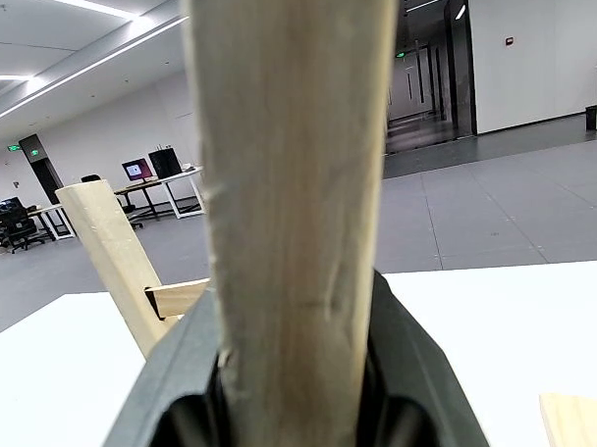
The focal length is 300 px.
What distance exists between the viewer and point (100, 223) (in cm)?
22.8

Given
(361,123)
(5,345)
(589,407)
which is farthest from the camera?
(5,345)

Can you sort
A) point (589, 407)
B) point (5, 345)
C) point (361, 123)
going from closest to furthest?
point (361, 123)
point (589, 407)
point (5, 345)

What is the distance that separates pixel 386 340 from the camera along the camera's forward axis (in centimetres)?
6.1

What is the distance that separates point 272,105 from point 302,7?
0.014 metres

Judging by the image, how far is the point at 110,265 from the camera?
23.4 cm

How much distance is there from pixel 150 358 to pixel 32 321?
2.517 feet

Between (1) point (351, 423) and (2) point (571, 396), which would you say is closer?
(1) point (351, 423)

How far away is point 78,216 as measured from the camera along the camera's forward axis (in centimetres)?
22.1

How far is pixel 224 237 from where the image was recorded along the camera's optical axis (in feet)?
0.173

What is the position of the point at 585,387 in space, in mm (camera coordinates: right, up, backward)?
(214, -123, -210)

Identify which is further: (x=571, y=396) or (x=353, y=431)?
(x=571, y=396)

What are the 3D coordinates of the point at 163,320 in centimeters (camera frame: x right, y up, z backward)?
(-11.7, -8.4, -25.6)

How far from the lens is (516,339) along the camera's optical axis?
0.269 m

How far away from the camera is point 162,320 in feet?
0.838

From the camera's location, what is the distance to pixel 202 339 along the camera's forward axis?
63mm

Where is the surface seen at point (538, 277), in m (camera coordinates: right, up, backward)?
(0.278, -0.063, -0.340)

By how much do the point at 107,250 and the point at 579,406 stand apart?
0.358 m

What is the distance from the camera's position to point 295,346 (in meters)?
0.055

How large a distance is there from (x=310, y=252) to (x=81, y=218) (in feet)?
0.771

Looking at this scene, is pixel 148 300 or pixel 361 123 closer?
pixel 361 123

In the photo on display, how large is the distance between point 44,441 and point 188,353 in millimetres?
382
